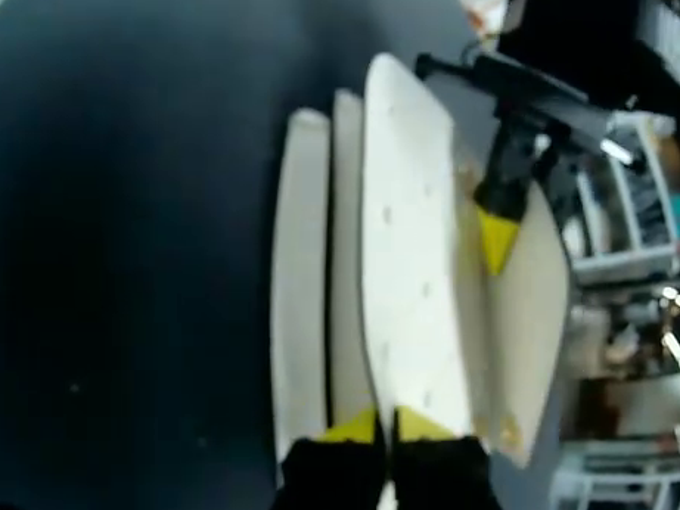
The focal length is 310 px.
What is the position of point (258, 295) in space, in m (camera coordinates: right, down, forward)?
(-0.034, 0.016, 0.127)

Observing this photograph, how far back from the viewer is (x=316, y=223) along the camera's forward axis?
148 mm

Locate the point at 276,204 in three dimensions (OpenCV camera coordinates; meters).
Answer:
(-0.029, -0.024, 0.142)

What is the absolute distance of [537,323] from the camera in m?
0.121

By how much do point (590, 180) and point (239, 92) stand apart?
3071 millimetres

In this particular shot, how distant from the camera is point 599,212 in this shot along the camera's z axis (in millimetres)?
1988

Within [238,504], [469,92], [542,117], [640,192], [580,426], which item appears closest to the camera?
[238,504]

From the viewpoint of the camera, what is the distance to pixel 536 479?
0.952 ft

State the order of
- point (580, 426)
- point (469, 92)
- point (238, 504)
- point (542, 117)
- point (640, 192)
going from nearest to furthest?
point (238, 504), point (542, 117), point (469, 92), point (640, 192), point (580, 426)

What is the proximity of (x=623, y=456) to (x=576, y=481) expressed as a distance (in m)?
0.706

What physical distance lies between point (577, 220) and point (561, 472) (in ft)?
8.501

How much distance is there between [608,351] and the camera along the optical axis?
2519 mm

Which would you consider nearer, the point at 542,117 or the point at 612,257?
the point at 542,117

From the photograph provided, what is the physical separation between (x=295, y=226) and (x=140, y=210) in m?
0.069

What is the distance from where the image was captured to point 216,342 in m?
0.111

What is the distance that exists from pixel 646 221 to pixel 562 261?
2.661 meters

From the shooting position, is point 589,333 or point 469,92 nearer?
point 469,92

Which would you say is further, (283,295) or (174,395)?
(283,295)

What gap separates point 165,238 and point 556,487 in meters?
4.123

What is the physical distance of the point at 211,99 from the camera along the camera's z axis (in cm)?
12.9

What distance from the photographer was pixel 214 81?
5.16 inches

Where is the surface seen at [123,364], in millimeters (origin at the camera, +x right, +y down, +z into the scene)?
(-78, 35, 86)

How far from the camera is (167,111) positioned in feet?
0.374
